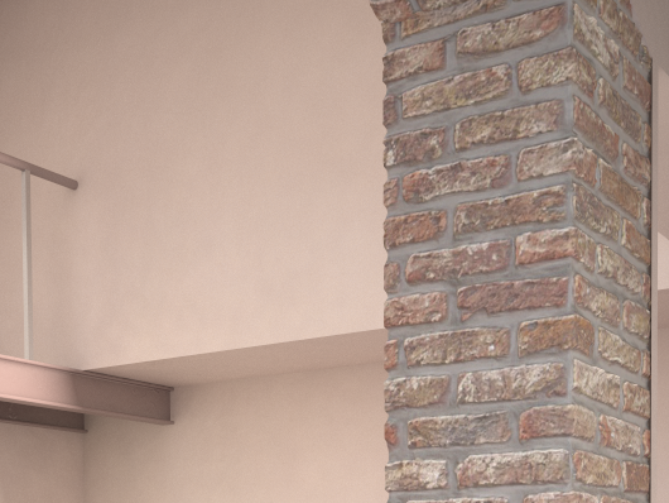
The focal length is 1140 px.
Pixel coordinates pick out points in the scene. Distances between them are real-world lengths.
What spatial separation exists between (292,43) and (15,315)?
2.11 meters

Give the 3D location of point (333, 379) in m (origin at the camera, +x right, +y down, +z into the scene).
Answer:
(-0.01, 0.64, 6.02)

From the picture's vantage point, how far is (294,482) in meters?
6.02

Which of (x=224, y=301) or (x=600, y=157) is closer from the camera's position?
(x=600, y=157)

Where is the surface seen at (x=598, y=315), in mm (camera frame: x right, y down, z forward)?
(495, 114, 2200)

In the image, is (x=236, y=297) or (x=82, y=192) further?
(x=82, y=192)

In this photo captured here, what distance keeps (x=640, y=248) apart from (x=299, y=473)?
152 inches

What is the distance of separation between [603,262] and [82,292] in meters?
4.35

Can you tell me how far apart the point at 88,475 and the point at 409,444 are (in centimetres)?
503

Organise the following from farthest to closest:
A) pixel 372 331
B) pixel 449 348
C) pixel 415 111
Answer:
pixel 372 331
pixel 415 111
pixel 449 348

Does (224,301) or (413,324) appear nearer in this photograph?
(413,324)

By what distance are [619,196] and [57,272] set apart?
4469 mm

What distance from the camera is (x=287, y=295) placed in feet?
17.8

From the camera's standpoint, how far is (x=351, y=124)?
5423mm

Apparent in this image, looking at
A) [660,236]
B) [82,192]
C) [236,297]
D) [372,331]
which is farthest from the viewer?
[82,192]

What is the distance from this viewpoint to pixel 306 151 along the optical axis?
5.54m

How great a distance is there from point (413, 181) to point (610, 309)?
45cm

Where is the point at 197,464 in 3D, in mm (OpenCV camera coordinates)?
(-776, 1150, 6422)

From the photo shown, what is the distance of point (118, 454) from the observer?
678cm

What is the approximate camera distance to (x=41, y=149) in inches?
258

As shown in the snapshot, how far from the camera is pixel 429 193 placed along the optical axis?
231cm

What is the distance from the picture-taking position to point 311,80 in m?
5.61

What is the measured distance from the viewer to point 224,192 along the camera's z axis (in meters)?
5.77
